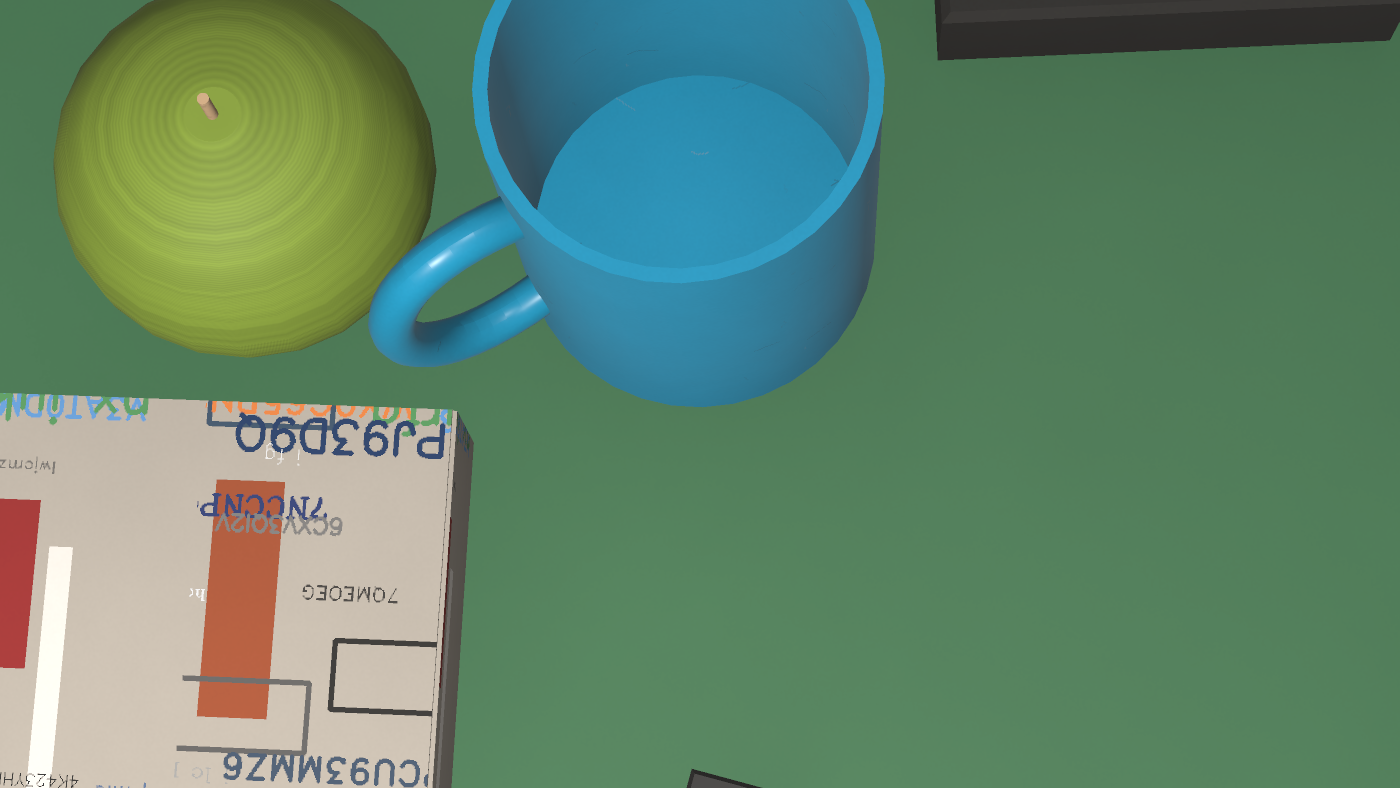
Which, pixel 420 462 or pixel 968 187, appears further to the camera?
pixel 968 187

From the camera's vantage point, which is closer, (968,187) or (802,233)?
(802,233)

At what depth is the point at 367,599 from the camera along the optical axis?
0.66 m

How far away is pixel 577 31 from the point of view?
66.1cm

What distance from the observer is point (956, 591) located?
0.69 m

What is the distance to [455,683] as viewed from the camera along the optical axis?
68.4 centimetres

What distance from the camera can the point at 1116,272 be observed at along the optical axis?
0.70 metres

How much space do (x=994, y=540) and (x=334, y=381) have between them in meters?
0.16

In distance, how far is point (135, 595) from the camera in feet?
2.17

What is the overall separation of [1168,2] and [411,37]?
6.98 inches

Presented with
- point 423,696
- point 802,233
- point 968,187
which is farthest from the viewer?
point 968,187

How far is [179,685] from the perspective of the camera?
25.86 inches

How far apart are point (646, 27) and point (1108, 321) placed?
126 millimetres

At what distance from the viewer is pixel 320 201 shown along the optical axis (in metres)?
0.64

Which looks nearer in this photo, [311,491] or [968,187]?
[311,491]

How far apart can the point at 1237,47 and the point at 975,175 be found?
0.07 m

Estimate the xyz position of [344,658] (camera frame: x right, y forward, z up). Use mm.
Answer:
(-76, 657, -57)

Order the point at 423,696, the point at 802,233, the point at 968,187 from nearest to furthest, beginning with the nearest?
the point at 802,233
the point at 423,696
the point at 968,187

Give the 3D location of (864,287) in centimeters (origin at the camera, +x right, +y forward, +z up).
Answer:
(3.8, 69.9, 2.4)

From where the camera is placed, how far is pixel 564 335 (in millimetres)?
689

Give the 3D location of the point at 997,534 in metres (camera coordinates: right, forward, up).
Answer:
(0.067, 0.692, -0.032)

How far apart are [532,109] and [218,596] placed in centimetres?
12.6

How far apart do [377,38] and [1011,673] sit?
0.20 m
